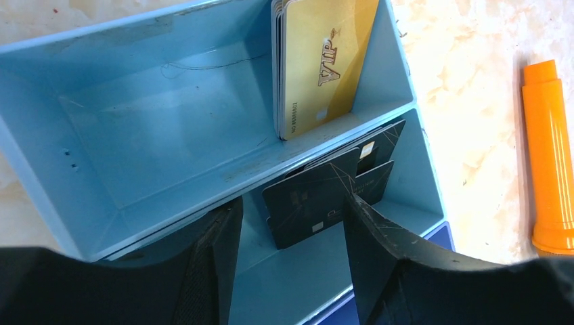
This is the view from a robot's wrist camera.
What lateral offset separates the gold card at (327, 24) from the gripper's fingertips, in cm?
1.7 centimeters right
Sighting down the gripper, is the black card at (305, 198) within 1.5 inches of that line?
Yep
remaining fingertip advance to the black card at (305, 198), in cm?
1.4 centimeters
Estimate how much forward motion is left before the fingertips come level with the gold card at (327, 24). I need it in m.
0.061 meters
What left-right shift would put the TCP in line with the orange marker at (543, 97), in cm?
26.0 centimeters right
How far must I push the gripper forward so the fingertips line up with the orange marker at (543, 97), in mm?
163 millimeters
